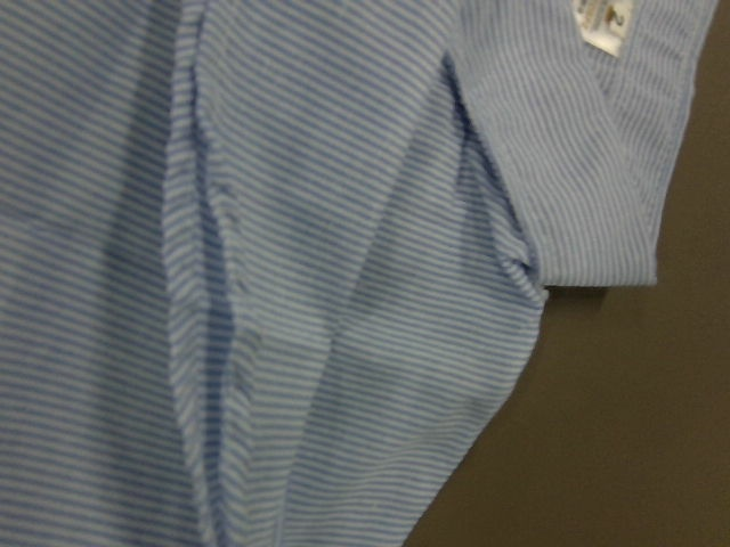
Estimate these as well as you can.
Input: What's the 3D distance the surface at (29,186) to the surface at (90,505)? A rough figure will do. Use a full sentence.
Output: From the surface at (29,186) to the surface at (90,505) it is 8 cm.
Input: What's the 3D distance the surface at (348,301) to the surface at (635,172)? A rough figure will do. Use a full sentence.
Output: From the surface at (348,301) to the surface at (635,172) it is 12 cm.
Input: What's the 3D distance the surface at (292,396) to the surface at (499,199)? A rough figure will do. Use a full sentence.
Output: From the surface at (292,396) to the surface at (499,199) it is 9 cm.
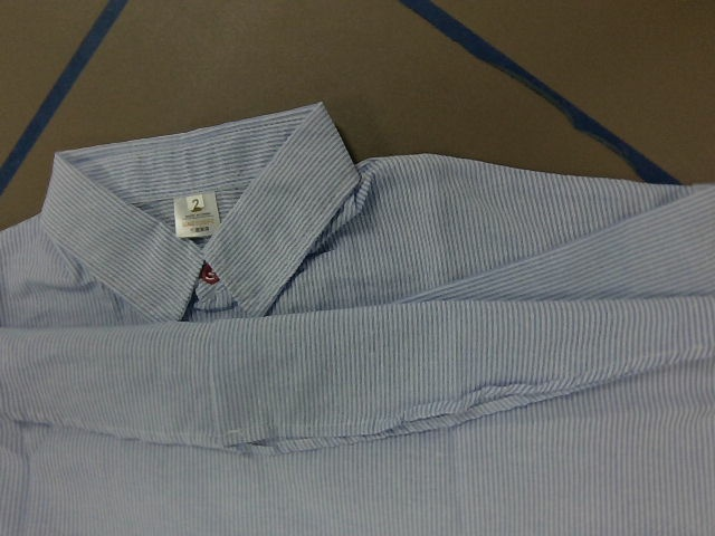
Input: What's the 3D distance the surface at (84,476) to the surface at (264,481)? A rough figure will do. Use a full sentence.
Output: From the surface at (84,476) to the surface at (264,481) it is 11 cm.
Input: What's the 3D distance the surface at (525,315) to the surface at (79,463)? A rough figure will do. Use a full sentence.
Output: From the surface at (525,315) to the surface at (79,463) it is 26 cm.
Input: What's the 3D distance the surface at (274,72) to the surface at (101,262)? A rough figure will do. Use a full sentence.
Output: From the surface at (274,72) to the surface at (101,262) it is 15 cm.
